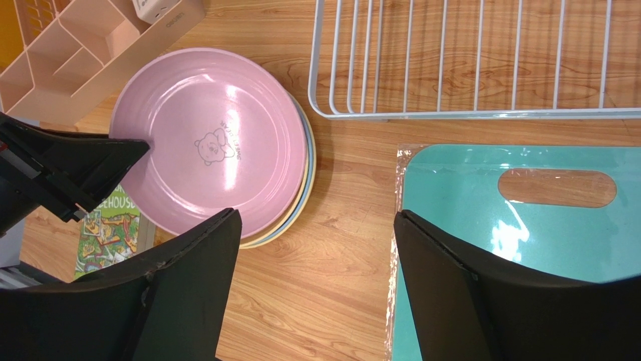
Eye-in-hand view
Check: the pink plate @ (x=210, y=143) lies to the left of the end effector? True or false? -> True
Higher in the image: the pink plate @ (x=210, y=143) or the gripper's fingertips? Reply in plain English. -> The pink plate @ (x=210, y=143) is higher in the image.
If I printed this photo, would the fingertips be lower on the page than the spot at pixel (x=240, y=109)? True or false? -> True.
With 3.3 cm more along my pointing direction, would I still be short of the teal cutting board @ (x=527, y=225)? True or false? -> True
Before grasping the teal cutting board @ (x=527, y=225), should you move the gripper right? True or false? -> True
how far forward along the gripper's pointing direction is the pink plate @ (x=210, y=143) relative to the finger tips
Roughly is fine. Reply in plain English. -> 17 cm more.
